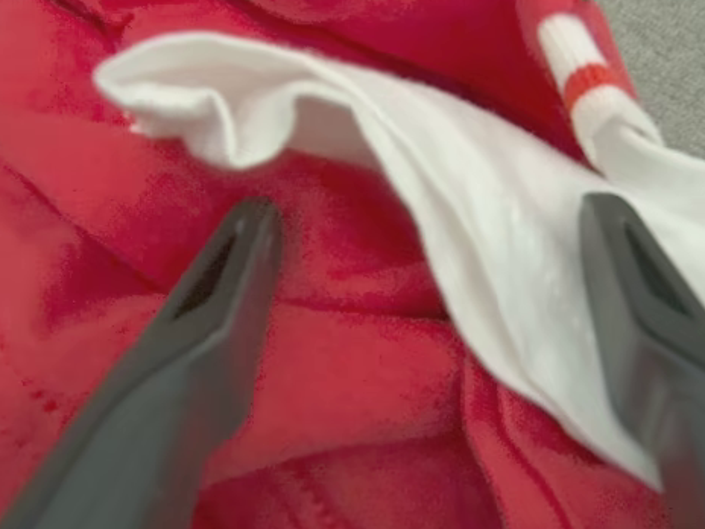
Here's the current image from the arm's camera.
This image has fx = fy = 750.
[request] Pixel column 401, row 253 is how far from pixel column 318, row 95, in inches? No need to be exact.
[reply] It's about 1 inch.
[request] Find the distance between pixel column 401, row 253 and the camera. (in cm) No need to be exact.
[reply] I'd say 12 centimeters.
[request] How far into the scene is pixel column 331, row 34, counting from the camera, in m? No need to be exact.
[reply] Depth: 0.13 meters.
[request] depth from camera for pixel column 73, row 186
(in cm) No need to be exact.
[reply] It's roughly 12 centimeters from the lens.
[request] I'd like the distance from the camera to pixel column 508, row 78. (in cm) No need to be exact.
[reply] Approximately 12 centimeters.
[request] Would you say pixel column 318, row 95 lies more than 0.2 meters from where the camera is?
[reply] no
